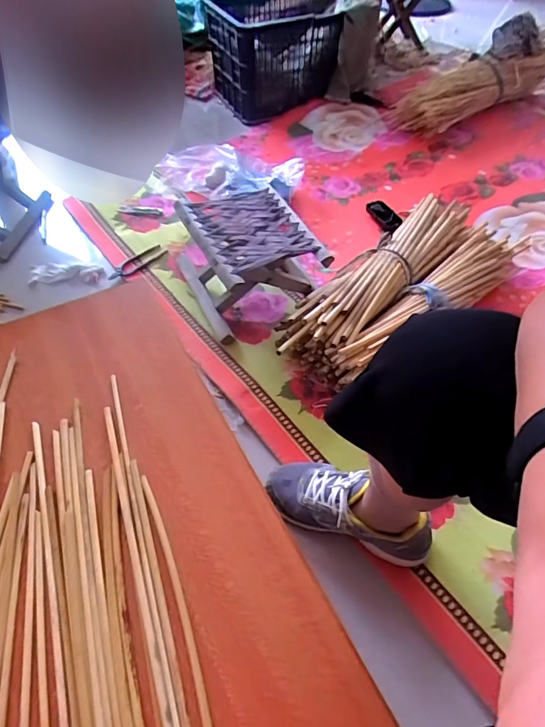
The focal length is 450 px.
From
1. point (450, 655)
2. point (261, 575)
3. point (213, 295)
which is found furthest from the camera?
point (213, 295)

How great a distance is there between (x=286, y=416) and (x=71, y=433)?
1.251 ft

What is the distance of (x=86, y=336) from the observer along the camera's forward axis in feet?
2.041

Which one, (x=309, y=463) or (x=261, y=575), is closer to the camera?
(x=261, y=575)

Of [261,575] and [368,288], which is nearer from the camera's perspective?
[261,575]

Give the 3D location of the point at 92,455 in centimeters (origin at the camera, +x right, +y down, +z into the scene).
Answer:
(-20.5, 10.5, 50.9)

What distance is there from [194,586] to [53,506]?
17.3cm

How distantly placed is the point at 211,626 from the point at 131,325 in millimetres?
401

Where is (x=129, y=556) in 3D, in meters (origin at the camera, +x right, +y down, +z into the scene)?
(-0.140, 0.189, 0.438)

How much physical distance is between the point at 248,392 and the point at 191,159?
650mm

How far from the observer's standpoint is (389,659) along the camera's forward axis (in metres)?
0.602

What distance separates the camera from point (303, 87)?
5.155ft

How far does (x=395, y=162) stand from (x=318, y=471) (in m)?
1.007

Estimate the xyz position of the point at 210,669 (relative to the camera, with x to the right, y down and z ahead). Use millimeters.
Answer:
(-54, 267, 390)

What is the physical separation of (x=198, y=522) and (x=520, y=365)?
1.145 feet

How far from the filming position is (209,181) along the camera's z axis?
1.233 meters

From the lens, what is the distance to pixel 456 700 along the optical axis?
0.565m

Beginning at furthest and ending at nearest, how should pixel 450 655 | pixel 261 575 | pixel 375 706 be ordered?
1. pixel 450 655
2. pixel 261 575
3. pixel 375 706

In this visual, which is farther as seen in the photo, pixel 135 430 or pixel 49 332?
pixel 49 332

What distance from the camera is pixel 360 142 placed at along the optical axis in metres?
1.392

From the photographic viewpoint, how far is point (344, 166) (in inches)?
51.31

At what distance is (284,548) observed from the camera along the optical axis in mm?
456

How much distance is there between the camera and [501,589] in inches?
24.98
